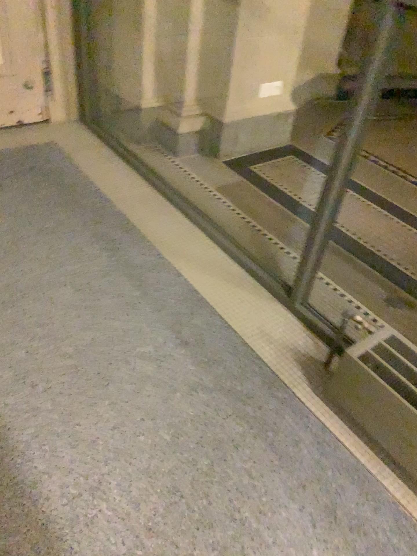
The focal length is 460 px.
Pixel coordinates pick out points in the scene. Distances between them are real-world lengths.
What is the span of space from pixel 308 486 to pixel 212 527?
1.00ft

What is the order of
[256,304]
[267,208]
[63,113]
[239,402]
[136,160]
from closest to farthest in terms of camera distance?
[239,402] → [256,304] → [267,208] → [136,160] → [63,113]

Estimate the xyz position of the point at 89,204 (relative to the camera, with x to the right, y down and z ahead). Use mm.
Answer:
(-604, -346, 2342)

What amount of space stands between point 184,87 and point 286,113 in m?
0.75

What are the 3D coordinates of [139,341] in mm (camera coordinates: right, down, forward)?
(-252, 253, 1686)

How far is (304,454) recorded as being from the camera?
1.41 meters

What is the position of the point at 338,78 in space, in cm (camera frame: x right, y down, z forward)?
(111, -165, 391)

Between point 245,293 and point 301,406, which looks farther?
point 245,293

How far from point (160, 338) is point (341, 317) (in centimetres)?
69

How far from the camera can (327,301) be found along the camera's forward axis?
181 cm

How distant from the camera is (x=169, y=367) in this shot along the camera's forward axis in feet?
5.29

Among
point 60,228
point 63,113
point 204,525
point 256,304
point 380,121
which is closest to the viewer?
point 204,525

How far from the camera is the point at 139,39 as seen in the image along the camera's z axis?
2656 millimetres

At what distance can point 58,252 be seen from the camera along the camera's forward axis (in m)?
2.03

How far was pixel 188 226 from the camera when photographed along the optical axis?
7.55 feet

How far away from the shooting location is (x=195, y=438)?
1.41 meters

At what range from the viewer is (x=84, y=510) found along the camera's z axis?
1.22m

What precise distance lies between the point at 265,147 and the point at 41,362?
2100 mm

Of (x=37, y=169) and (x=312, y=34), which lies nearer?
(x=37, y=169)

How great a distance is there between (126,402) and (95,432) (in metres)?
0.14

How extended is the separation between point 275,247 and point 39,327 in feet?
3.81

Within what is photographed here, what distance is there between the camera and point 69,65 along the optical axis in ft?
9.48

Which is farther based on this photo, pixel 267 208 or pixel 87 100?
pixel 87 100
